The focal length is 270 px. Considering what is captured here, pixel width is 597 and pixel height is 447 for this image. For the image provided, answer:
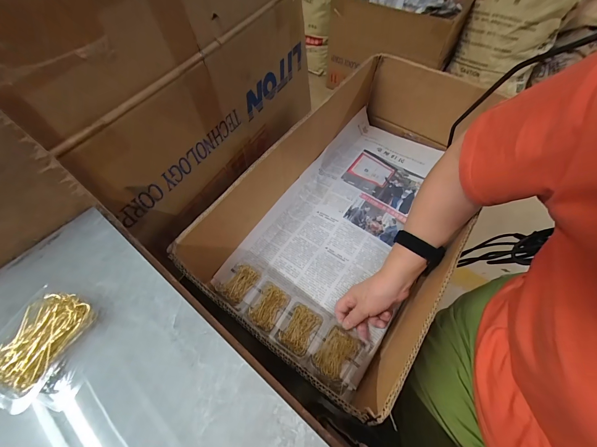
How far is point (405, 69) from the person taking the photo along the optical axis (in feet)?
1.930

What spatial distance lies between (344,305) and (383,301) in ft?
0.245

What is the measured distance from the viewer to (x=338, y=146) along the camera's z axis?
26.10 inches

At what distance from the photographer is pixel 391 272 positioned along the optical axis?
1.295 feet

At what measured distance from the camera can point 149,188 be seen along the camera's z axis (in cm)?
41.7

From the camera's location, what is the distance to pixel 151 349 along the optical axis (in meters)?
0.235

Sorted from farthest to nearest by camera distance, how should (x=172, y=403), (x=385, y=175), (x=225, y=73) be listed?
(x=385, y=175)
(x=225, y=73)
(x=172, y=403)

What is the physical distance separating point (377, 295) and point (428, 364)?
0.371ft

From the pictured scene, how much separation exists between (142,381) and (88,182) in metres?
0.259

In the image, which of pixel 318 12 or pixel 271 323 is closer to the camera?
pixel 271 323

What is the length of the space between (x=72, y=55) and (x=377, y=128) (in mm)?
645

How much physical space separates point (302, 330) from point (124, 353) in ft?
0.937

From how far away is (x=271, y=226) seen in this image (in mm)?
573

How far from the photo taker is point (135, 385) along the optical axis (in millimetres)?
220

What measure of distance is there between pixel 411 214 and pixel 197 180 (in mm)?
373

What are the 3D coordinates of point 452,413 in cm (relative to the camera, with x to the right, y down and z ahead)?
(19.4, 23.9, 33.8)

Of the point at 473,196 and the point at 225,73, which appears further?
the point at 225,73

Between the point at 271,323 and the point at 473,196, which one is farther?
the point at 271,323

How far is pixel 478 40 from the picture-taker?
1.280 metres

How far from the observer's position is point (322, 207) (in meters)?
0.603

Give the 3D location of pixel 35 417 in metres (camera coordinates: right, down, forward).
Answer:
(-0.207, 0.152, 0.211)

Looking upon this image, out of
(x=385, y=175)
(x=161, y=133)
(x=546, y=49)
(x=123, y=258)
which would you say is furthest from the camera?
(x=546, y=49)

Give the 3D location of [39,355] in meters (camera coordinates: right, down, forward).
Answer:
(-0.213, 0.109, 0.221)
